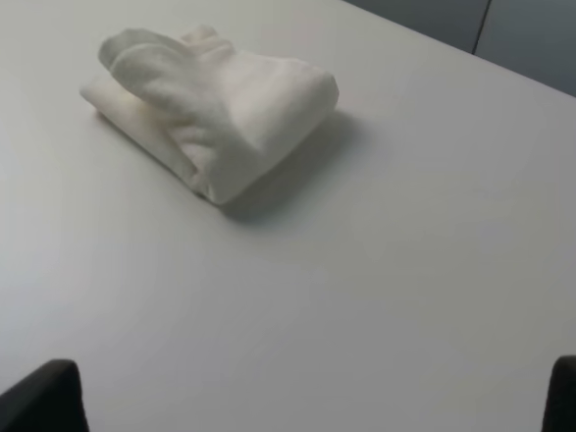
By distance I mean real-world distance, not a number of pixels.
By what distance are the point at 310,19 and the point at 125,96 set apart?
267mm

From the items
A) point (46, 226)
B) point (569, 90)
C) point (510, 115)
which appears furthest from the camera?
point (569, 90)

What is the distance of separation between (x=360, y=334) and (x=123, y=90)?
1.013 feet

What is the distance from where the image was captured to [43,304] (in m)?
0.45

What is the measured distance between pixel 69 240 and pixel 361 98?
1.043ft

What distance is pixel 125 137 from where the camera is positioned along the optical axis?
1.855 ft

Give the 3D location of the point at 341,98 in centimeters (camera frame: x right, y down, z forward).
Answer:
(5.6, -12.1, 61.3)

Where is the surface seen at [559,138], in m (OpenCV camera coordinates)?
(0.266, -0.075, 0.583)

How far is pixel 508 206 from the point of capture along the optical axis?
524 millimetres

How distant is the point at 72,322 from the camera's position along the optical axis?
438 mm

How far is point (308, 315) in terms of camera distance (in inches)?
17.55

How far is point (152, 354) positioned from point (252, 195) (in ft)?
0.55

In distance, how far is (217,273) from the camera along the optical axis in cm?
46.8

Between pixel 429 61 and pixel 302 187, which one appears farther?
pixel 429 61

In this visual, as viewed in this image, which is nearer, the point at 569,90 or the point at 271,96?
the point at 271,96

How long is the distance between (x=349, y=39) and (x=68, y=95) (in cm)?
31.2

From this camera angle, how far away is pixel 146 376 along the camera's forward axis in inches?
16.26

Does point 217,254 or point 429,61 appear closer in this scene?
point 217,254

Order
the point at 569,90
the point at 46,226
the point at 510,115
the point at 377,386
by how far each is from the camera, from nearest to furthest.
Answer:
the point at 377,386 < the point at 46,226 < the point at 510,115 < the point at 569,90

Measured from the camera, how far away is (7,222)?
0.50 meters

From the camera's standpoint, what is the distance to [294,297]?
45.6 cm

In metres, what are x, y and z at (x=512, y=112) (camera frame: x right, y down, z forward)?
(0.229, -0.105, 0.607)

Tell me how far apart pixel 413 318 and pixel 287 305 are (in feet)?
0.32
